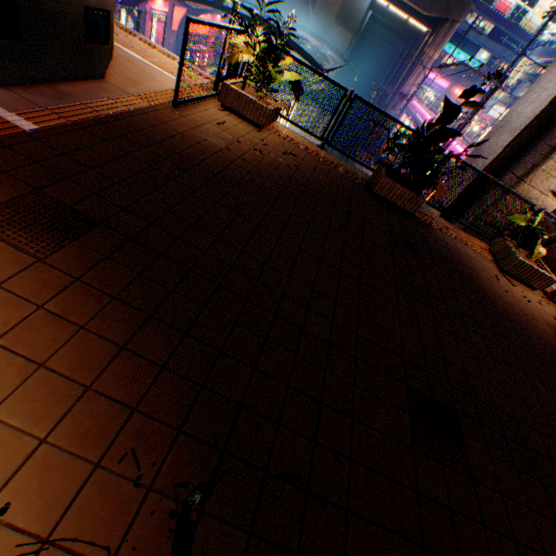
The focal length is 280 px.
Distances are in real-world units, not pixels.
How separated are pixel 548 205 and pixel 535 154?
135 centimetres

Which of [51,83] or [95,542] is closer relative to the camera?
[95,542]

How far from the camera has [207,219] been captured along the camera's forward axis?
3070 millimetres

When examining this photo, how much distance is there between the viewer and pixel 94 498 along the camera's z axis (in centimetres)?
132

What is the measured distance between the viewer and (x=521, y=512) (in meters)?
2.25

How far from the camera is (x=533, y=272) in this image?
5867mm

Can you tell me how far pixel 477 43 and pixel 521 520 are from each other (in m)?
73.2

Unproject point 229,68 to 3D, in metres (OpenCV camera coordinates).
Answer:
(-1.04, -4.53, 6.00)

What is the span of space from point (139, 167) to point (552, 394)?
5932mm

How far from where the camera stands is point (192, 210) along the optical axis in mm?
3062

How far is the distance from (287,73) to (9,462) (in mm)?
6632

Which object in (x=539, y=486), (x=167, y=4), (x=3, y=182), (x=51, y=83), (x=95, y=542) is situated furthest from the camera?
(x=167, y=4)

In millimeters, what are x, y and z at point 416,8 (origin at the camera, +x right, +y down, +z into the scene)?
(13396, -26077, 26875)

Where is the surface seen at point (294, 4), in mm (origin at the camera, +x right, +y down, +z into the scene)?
(2108, -35842, 36469)

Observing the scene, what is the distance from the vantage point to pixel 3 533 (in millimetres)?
1146

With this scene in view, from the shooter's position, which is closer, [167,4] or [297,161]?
[297,161]

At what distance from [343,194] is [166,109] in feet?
11.0

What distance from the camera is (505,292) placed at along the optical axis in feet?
17.8

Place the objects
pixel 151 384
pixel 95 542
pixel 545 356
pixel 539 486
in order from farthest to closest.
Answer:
1. pixel 545 356
2. pixel 539 486
3. pixel 151 384
4. pixel 95 542

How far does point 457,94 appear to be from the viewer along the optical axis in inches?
2156

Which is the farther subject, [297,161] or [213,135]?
[297,161]

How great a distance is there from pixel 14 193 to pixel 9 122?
112 cm

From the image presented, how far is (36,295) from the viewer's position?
71.2 inches
